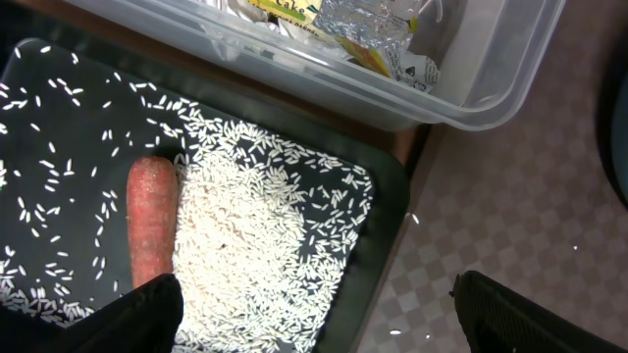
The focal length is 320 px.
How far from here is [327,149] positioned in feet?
0.688

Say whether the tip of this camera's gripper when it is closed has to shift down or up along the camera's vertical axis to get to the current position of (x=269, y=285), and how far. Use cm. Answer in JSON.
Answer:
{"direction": "down", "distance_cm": 3.6}

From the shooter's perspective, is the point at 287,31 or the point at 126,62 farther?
the point at 126,62

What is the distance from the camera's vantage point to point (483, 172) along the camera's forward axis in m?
0.215

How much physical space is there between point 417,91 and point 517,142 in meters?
0.141

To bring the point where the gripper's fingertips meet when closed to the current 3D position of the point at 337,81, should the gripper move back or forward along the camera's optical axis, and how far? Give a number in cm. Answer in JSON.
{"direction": "forward", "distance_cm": 3.0}

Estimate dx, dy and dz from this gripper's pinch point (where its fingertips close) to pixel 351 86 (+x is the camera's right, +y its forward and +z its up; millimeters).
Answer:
(15, 28, 69)

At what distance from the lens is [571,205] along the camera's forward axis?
218 millimetres

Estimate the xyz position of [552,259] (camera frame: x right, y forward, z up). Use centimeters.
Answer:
(16.4, 21.8, -5.7)

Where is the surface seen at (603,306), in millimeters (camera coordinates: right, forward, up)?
(200, 220, -90)

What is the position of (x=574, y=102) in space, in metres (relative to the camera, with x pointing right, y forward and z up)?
(0.179, 0.219, 0.052)

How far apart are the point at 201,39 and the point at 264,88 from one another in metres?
0.048

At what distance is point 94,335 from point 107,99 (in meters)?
0.183

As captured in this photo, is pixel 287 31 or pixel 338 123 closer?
pixel 287 31

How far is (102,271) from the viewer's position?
0.201m

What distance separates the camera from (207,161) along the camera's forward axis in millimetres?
204

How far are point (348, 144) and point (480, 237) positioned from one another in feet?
0.360

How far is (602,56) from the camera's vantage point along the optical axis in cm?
22.0

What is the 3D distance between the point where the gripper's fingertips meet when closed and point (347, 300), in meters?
0.125

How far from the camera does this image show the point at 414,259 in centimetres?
21.2

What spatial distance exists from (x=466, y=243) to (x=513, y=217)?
0.038m

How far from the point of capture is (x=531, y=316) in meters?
0.064

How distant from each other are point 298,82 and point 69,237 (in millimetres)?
175

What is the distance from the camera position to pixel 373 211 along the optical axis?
0.211m
